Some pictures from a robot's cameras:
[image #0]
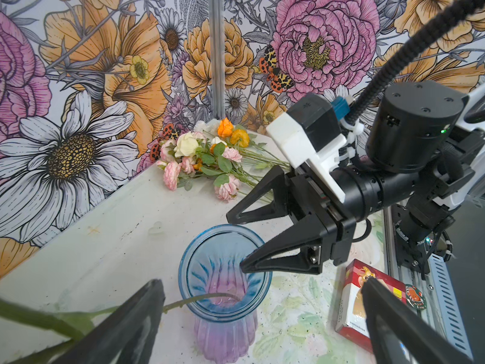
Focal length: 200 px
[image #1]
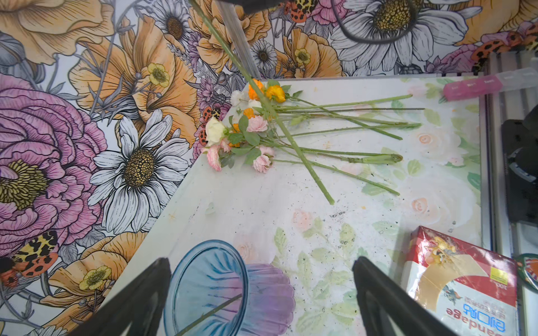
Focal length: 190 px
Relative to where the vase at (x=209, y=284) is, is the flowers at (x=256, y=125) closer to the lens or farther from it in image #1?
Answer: farther
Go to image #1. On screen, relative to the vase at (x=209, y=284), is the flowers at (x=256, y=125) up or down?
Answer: up
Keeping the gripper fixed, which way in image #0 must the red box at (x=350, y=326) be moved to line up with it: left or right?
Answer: left
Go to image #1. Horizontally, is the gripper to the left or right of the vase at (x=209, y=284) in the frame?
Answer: right
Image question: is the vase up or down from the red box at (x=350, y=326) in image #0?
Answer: up
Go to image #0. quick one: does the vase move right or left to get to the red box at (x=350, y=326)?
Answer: right
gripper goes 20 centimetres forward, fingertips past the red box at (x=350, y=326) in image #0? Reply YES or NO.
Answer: YES
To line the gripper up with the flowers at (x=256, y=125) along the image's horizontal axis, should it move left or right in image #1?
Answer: left
